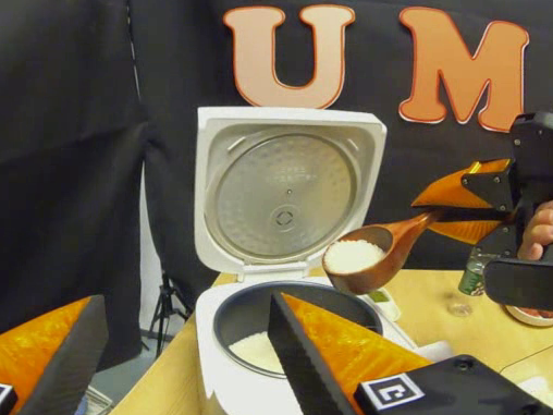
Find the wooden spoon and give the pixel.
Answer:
(370, 256)

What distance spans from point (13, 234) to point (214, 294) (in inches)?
15.95

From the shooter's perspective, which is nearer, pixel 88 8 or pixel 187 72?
pixel 88 8

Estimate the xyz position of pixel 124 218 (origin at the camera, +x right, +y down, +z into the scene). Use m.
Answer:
(-0.431, 0.043, 0.929)

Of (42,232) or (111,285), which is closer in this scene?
(42,232)

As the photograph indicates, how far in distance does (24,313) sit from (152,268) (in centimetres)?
62.0

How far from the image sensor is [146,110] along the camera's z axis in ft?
3.064

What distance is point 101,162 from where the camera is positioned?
0.766 meters

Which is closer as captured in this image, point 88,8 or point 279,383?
point 279,383

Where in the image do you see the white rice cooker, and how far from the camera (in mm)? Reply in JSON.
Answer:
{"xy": [248, 407], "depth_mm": 240}

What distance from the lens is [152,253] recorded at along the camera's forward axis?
1.138 m

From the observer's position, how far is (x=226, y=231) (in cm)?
44.9

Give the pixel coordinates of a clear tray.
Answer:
[548, 366]

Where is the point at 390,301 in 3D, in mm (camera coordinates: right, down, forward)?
(250, 226, 692)

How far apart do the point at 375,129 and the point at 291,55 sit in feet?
1.663

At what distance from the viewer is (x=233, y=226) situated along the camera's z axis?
0.448m

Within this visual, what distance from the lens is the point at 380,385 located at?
8.3 centimetres

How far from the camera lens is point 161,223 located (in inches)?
42.38

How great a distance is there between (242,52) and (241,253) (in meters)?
0.647

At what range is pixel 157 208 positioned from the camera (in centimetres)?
105.5
